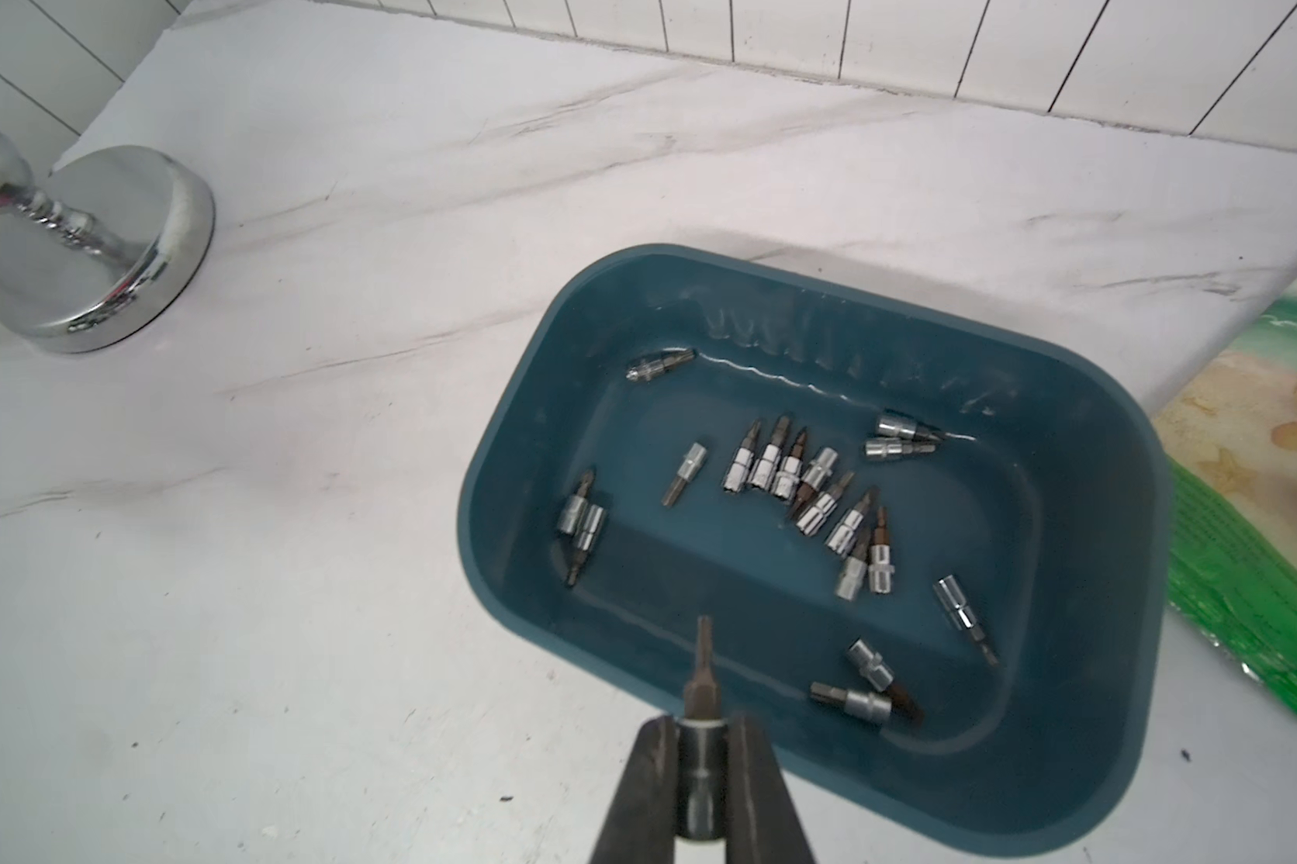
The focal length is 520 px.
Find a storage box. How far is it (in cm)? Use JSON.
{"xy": [493, 485], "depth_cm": 22.2}
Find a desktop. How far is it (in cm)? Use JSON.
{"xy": [299, 548], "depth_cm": 28.1}
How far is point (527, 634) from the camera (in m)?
0.189
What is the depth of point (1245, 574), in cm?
21.4
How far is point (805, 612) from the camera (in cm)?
24.0
